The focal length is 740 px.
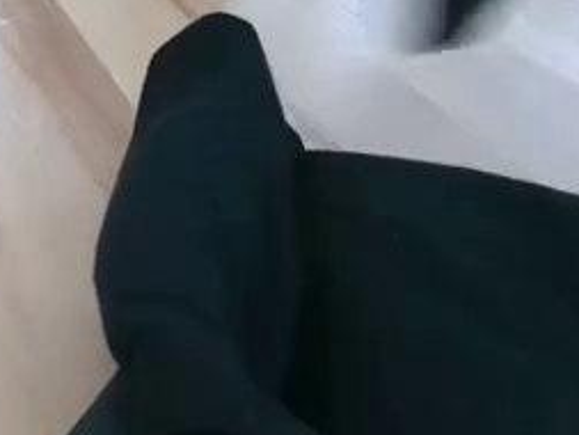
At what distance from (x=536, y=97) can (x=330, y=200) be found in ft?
0.35

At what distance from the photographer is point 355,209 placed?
182mm

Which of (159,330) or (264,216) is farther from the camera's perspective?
(264,216)

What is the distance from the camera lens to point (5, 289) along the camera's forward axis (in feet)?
0.43

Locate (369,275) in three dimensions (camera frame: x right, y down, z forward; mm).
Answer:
(16, 12, 163)

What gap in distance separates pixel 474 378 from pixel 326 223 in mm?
47

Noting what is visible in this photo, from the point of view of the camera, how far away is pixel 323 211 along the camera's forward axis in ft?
0.58

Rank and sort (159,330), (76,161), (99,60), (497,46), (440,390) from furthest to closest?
(497,46)
(99,60)
(76,161)
(440,390)
(159,330)

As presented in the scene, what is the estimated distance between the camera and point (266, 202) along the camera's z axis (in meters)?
0.16

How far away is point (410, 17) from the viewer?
29.5 centimetres

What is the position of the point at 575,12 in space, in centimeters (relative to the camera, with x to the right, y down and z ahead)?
(11.0, -8.1, 33.5)

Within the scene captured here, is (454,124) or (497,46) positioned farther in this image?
(497,46)

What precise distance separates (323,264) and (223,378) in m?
0.06

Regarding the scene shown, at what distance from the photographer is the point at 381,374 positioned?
0.14 meters

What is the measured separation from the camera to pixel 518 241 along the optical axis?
0.19m

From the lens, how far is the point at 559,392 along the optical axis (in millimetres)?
149

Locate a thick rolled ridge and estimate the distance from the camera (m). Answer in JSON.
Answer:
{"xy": [204, 239], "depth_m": 0.133}

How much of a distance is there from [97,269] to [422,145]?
0.11 meters
